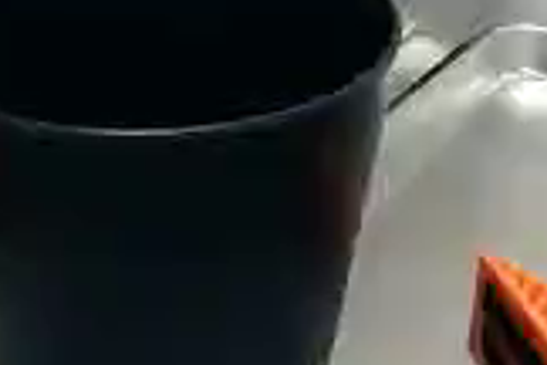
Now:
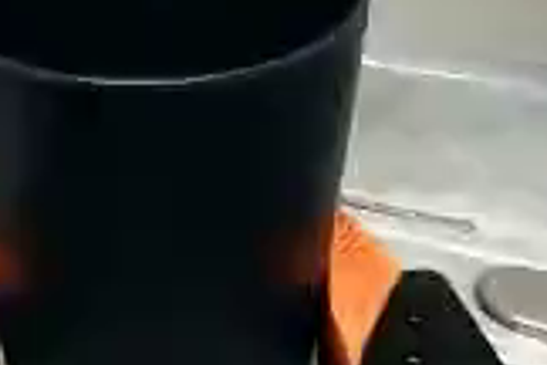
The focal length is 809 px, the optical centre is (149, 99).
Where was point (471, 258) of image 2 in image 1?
out of view
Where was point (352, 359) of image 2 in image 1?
on the gripper
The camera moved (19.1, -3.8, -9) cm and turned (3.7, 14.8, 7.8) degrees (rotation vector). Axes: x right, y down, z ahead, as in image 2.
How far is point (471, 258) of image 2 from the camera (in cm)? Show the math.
In image 1: out of view, so can't triangulate
Depth by eye ≈ 46.8 cm
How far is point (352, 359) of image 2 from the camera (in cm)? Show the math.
In image 1: it moves with the camera, so can't triangulate
Depth by eye ≈ 13.7 cm
